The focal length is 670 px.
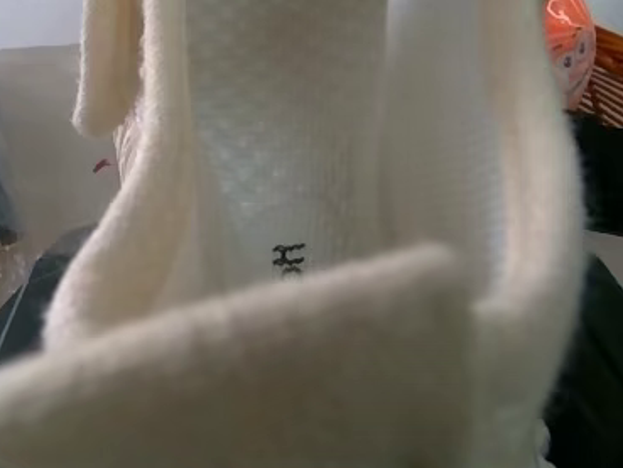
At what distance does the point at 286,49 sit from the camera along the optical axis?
110 mm

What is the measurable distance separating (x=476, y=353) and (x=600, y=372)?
19 mm

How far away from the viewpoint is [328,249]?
0.354 ft

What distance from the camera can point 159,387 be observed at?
0.056m

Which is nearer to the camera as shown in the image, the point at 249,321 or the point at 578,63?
the point at 249,321

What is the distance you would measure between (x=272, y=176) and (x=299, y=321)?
0.053 m

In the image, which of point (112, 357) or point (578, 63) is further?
point (578, 63)

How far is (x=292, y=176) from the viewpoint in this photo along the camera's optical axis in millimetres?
109

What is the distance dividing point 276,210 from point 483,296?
48mm

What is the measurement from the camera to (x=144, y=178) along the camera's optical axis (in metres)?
0.066

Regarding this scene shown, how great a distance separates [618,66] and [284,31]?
47.7 centimetres

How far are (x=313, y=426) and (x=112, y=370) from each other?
0.018 m

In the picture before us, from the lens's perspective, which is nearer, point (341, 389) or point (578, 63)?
point (341, 389)

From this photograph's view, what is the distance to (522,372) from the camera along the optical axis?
0.064 meters

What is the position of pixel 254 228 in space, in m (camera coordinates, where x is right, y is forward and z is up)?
(-0.009, 0.106, 0.001)

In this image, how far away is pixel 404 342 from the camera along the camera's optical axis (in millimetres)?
61

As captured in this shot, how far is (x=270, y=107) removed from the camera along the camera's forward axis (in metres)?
0.109

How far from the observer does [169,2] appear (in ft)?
0.219

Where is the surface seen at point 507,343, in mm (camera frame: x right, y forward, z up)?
(18, 63, -10)

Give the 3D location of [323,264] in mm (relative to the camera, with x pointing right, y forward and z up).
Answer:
(2, 108, -5)
